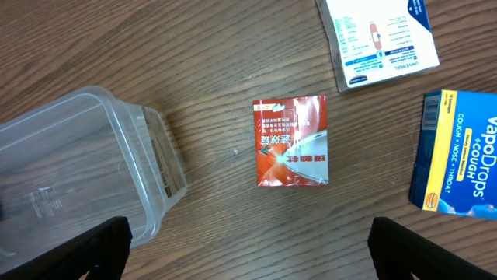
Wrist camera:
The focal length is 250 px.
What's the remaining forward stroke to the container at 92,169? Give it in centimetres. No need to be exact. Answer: 19
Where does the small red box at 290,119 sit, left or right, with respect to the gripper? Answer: right
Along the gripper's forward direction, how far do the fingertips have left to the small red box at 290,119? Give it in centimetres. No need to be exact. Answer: 16
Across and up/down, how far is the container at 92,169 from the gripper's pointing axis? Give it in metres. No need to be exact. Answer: 0.19 to the left, then 0.09 down
